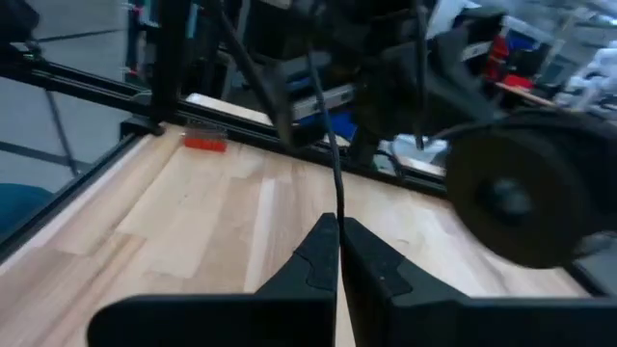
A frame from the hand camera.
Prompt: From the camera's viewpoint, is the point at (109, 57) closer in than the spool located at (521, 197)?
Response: nope

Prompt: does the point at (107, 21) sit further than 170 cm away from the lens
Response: yep

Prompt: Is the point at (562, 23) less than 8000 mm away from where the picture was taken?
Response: yep

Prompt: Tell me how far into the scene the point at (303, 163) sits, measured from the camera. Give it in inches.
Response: approx. 21.8 in

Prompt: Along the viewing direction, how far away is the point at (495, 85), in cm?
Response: approx. 364.2 cm

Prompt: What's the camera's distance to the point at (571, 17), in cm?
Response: approx. 404.7 cm

